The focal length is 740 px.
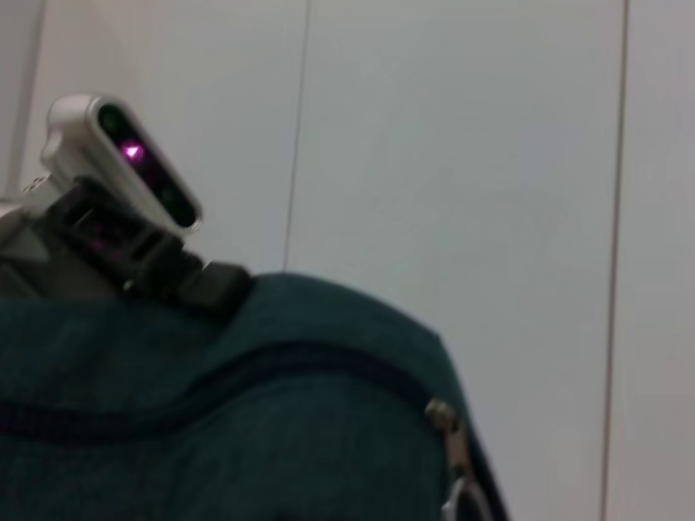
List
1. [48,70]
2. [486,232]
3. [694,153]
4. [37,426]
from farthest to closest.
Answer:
[48,70] > [486,232] > [694,153] > [37,426]

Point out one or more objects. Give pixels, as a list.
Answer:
- bag (187, 461)

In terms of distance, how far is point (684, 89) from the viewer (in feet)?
1.739

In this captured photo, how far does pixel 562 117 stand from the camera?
1.957ft

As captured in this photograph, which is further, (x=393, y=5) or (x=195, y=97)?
(x=195, y=97)

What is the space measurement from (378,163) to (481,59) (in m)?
0.142

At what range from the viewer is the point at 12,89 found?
144.3 centimetres

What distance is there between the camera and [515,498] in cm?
58.7

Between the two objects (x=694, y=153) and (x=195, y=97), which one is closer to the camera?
(x=694, y=153)

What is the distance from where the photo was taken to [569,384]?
0.564 metres

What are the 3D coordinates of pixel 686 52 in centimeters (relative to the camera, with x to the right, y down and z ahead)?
(24.2, -14.8, 53.2)

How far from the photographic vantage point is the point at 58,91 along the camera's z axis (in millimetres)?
1341

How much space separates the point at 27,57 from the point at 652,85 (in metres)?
1.260

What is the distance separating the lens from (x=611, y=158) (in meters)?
0.562

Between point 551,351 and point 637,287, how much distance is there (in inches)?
3.29

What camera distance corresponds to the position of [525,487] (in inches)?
22.90

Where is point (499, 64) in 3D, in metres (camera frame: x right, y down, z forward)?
(0.132, -0.170, 0.647)

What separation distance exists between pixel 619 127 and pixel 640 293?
0.127 meters
